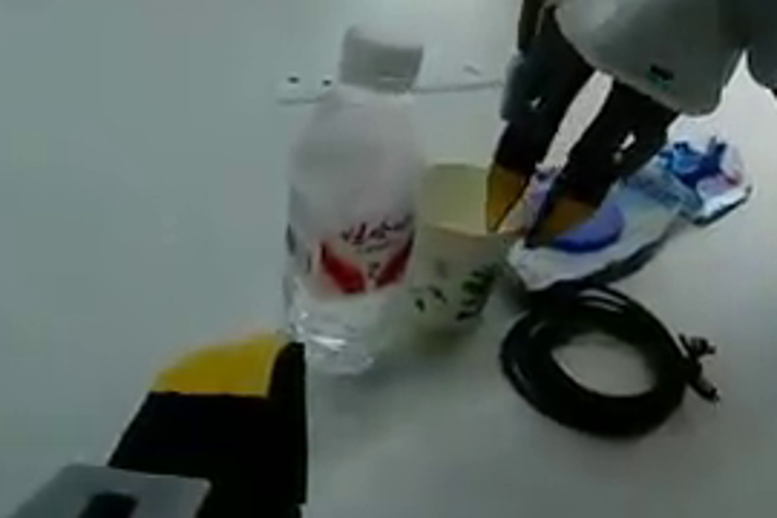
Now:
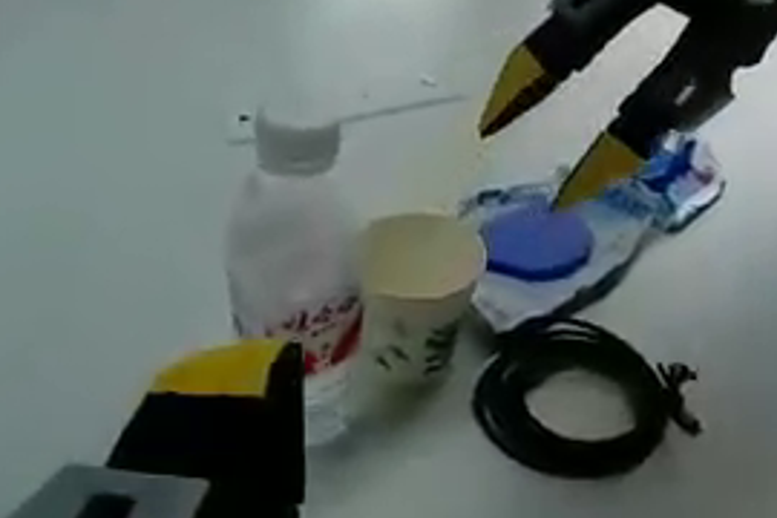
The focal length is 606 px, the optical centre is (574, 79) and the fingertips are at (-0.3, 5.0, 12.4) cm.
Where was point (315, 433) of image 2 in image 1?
[349, 360]
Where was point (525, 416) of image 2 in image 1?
[552, 368]
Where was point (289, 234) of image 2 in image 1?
[360, 150]
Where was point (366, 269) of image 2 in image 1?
[422, 201]
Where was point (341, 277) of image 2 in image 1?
[400, 199]
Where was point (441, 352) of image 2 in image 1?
[477, 298]
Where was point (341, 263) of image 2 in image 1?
[402, 187]
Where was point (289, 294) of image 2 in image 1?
[351, 207]
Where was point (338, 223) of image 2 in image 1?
[407, 146]
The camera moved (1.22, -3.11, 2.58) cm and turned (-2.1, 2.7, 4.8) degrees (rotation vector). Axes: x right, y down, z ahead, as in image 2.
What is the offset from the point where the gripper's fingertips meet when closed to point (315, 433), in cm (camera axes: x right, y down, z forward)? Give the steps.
In image 1: (349, 360)
Lens distortion: too large to triangulate
Estimated depth ≈ 23.8 cm
Right of the camera ≈ -12.6 cm
Down from the camera ≈ 17.2 cm
Offset = (right, down, depth) − fingertips = (-12.6, 17.2, 23.8) − (-0.3, 5.0, 12.4) = (-12.3, 12.2, 11.4) cm
Would the fingertips close on that exact spot? no
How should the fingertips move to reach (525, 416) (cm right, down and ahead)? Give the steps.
In image 1: (552, 368)
Lens distortion: too large to triangulate
Estimated depth ≈ 28.6 cm
Right of the camera ≈ -2.6 cm
Down from the camera ≈ 17.9 cm
Offset = (right, down, depth) − fingertips = (-2.6, 17.9, 28.6) − (-0.3, 5.0, 12.4) = (-2.3, 12.9, 16.2) cm
Would the fingertips close on that exact spot? no
